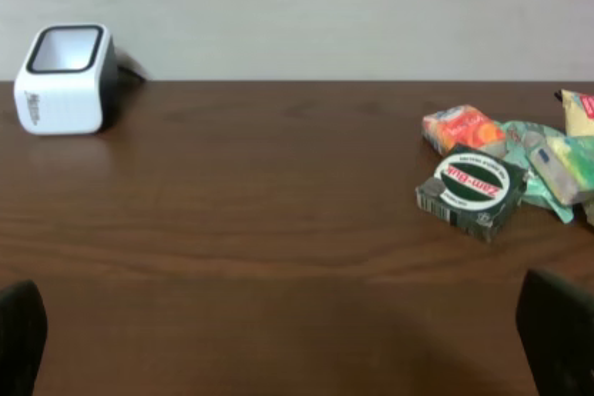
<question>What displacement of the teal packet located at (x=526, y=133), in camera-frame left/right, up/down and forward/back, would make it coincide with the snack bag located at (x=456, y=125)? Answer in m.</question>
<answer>left 0.060 / up 0.009 / forward 0.013</answer>
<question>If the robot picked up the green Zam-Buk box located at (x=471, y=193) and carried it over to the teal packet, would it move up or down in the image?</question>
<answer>up</answer>
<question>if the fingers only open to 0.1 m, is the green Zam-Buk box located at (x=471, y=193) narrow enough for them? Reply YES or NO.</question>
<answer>YES</answer>
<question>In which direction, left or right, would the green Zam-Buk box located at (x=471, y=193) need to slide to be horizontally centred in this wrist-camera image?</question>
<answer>left</answer>
